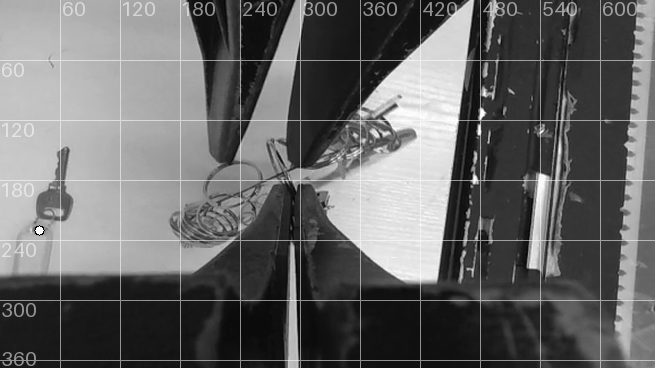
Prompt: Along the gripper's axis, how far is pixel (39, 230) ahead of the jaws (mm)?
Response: The approach-axis offset between the TCP and pixel (39, 230) is 65 mm.

